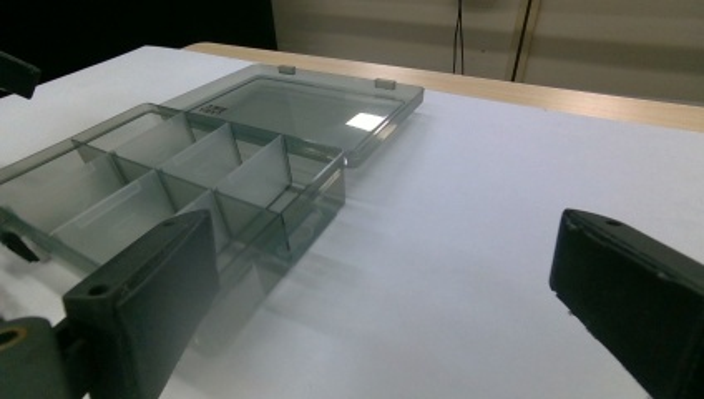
(1) the depth at the spot at [573, 275]?
Solution: ~85 millimetres
(2) Please compare the spot at [477, 32] and the spot at [469, 323] and say which is nearer to the camera.
Solution: The spot at [469, 323]
(3) Camera-to-spot at [97, 45] range?
Solution: ~838 millimetres
(4) Taking 360 millimetres as the threshold, is the spot at [357, 311] beyond it from the camera?
Solution: No
